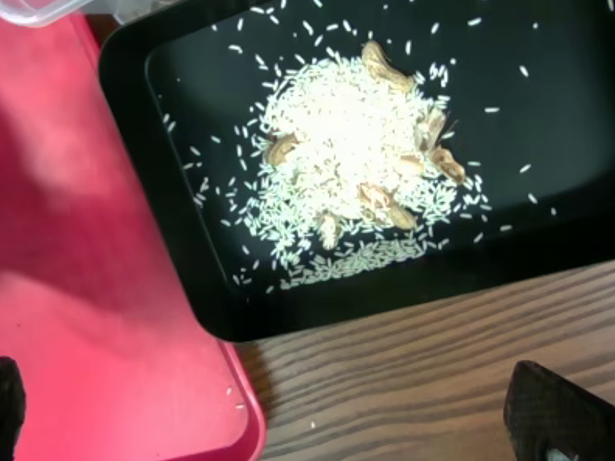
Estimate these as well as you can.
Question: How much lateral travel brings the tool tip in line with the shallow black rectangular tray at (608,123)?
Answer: Right 17.8 centimetres

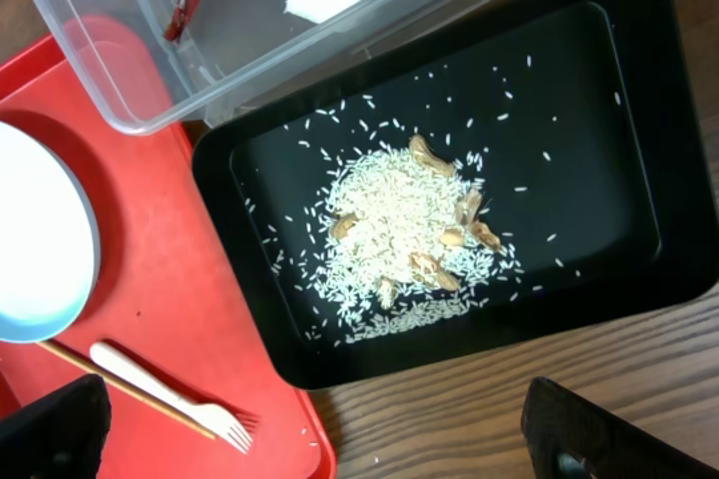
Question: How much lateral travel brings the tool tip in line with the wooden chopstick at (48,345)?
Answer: Left 23.5 centimetres

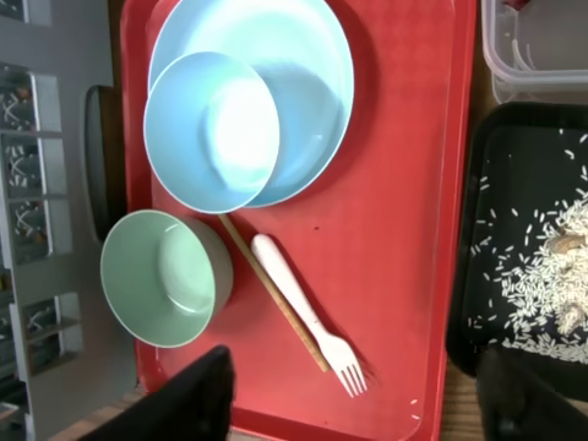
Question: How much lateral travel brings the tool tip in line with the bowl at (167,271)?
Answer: Left 18.3 centimetres

